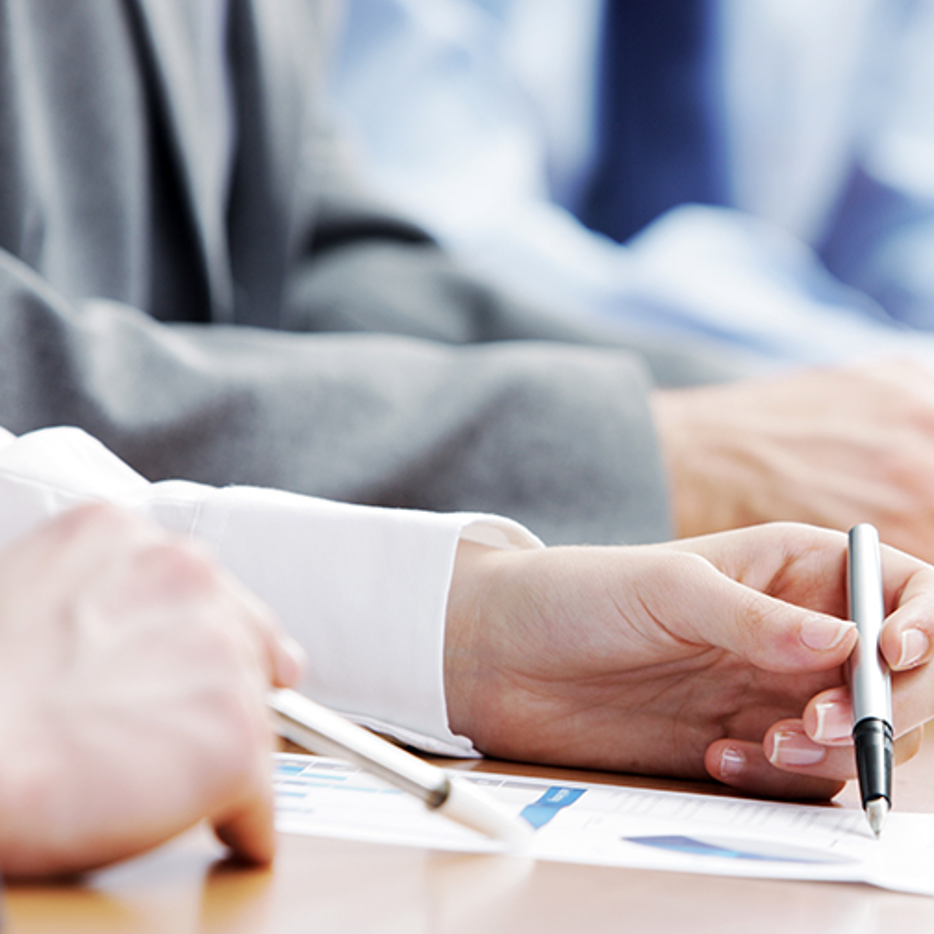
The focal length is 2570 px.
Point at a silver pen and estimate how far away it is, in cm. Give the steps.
Position in the image: (871, 677)
Opposite edges: (864, 525), (879, 833)
Size in pixels = sqrt((879 - 864)**2 + (833 - 525)**2) = 308 px
Actual size ~ 8.6 cm
Distance = focal length * actual size / size in pixels = 2570 * 8.6 / 308 = 71.8 cm
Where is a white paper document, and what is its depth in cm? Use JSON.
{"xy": [688, 834], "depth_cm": 68.8}
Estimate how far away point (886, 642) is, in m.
0.733
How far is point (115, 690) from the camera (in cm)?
59.8
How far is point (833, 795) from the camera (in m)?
0.755
